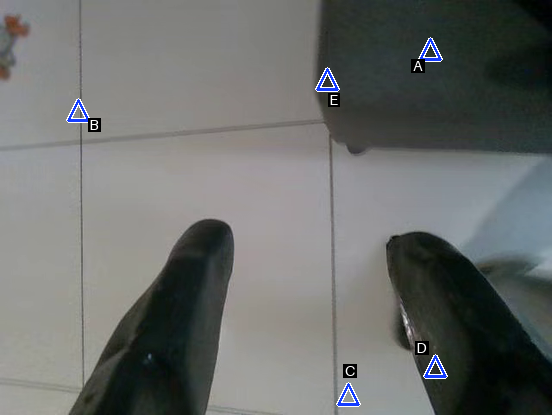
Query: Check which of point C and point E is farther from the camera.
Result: point C
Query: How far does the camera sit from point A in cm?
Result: 32.2 cm
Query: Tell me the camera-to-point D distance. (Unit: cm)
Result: 7.3 cm
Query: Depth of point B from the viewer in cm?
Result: 78.0 cm
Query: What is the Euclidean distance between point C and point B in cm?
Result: 81.7 cm
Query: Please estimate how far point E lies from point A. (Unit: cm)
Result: 10.2 cm
